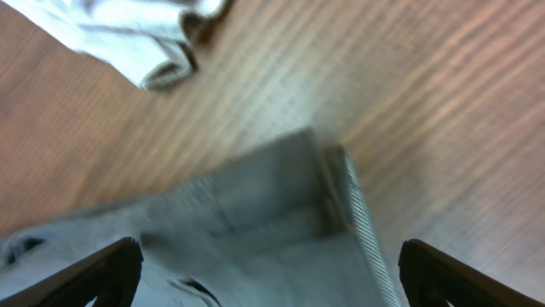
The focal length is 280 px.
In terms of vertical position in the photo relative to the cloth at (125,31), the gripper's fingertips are further down.
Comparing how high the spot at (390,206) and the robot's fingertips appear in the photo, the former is higher.
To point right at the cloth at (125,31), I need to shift 3 inches to the left and 3 inches up.
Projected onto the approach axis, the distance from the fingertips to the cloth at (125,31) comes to 4 inches.
